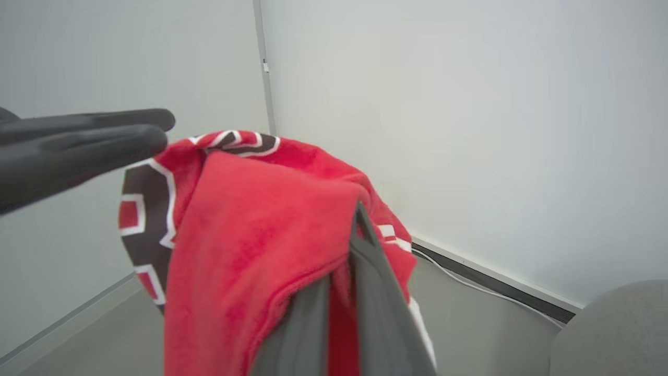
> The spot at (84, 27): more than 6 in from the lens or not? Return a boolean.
true
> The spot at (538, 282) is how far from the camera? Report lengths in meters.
I'd estimate 0.505 m.
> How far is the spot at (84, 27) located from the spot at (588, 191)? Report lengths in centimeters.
My estimate is 82.6 cm.
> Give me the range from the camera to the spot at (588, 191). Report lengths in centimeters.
The camera is 39.9 cm from the spot at (588, 191).
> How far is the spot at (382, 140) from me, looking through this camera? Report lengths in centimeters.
61.0 cm, roughly.
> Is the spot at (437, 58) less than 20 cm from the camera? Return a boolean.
false
